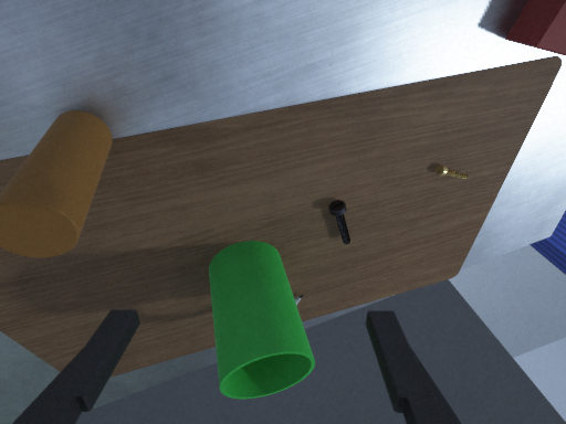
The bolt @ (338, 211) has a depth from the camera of 26.5cm.
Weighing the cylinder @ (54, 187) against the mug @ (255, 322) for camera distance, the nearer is the cylinder.
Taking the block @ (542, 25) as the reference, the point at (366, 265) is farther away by 16.1cm.
